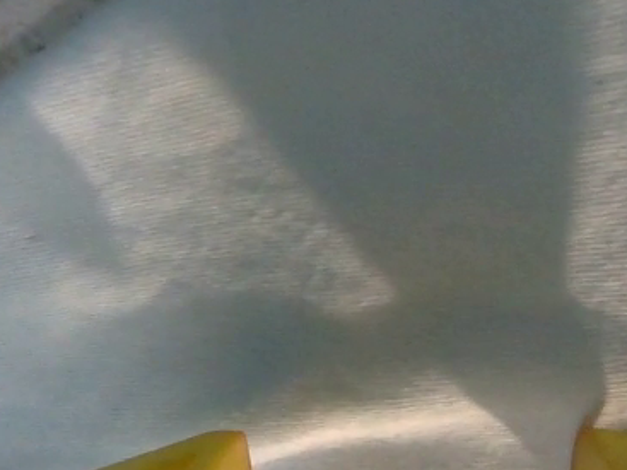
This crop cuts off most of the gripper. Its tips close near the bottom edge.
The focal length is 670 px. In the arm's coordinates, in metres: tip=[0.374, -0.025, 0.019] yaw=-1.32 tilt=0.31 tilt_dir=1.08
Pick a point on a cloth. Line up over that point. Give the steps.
Cloth: at (552, 91)
Spot straight below the gripper: (426, 423)
Error right in the picture ≈ 0.017 m
Error up in the picture ≈ 0.050 m
Picture right, in the arm's axes = (cos(yaw), sin(yaw)) = (cos(-1.32), sin(-1.32)) = (0.248, -0.969)
Picture up, in the arm's axes = (-sin(yaw), cos(yaw)) = (0.969, 0.248)
Move = error right × picture right + error up × picture up = 0.017 × (0.248, -0.969) + 0.050 × (0.969, 0.248) = (0.053, -0.004) m
New position = tip + move = (0.374, -0.025) + (0.053, -0.004) = (0.427, -0.029) m
Length of the move = √(0.053² + (-0.004)²) = 0.053 m
Already lined up (within 0.02 m)? 0.053 ≥ 0.02, so no
